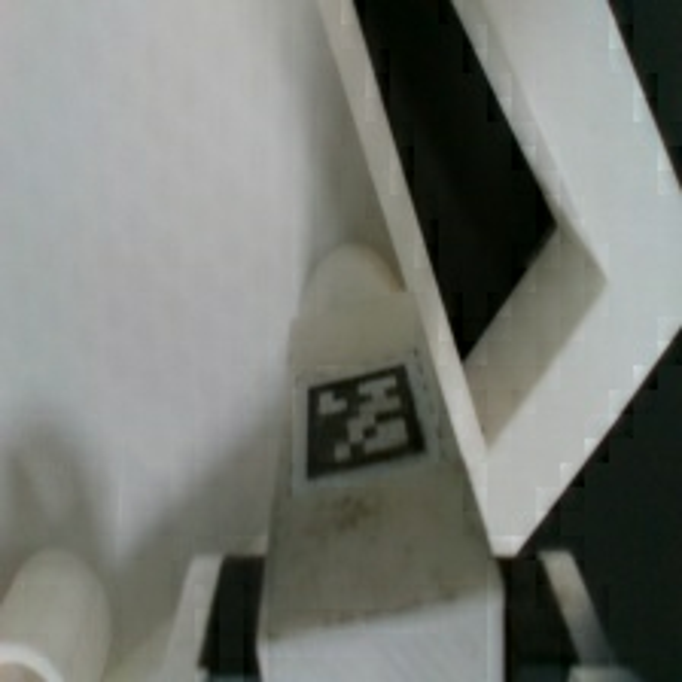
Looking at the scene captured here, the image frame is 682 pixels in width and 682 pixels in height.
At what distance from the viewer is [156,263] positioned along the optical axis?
0.14 meters

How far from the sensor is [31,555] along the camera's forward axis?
6.28 inches

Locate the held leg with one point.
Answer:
(360,427)

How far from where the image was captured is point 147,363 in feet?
0.48

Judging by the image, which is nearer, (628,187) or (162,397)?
(628,187)

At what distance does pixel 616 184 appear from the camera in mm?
114

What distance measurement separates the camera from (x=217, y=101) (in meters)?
0.13

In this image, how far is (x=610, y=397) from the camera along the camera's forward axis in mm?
126

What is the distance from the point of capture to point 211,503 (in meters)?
0.16

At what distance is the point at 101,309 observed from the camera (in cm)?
14.3

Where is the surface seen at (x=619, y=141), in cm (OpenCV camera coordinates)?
(6.3, -2.5, 11.2)

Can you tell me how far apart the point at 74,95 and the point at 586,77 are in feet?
0.42

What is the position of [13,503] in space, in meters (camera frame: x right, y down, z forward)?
(-0.107, 0.031, 0.156)

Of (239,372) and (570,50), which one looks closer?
(570,50)

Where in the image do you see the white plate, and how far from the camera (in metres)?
(153,275), 0.141 metres

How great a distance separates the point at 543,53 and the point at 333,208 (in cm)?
5.9

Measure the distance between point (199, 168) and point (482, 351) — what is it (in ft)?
0.29

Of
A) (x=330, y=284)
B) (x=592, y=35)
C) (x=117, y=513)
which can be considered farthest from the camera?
(x=117, y=513)

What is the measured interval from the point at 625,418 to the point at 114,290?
0.16m
